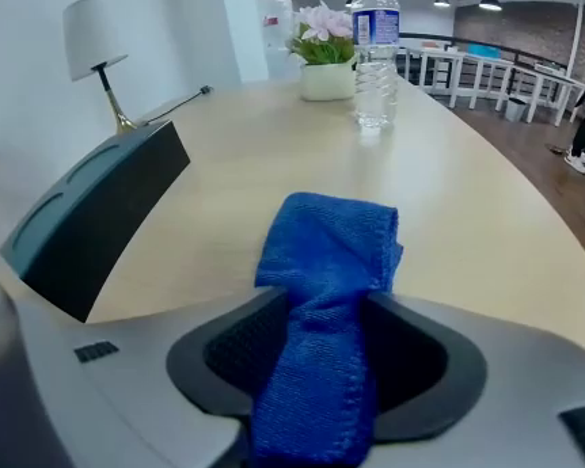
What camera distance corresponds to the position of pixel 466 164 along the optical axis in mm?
171

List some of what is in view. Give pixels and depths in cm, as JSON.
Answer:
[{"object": "cloth", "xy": [331, 239], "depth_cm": 11.4}]

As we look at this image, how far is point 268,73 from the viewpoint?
1.349 m

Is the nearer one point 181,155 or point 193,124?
point 181,155

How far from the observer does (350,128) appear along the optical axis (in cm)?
27.0

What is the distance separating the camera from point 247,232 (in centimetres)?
17.8

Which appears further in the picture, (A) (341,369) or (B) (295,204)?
(B) (295,204)

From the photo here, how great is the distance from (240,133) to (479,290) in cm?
37.4

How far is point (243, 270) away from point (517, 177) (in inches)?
11.62

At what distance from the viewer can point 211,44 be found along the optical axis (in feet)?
2.587

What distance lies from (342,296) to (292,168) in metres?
0.162

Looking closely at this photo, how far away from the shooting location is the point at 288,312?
0.116 metres

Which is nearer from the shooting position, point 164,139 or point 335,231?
point 335,231

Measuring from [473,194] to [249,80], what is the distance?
4.393ft

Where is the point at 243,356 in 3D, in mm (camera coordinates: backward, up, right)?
(-85, -52, -22)

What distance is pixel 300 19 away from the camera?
267mm

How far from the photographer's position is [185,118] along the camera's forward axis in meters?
0.478

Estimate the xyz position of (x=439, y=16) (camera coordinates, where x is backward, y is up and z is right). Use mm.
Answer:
(-2613, 5674, 3767)
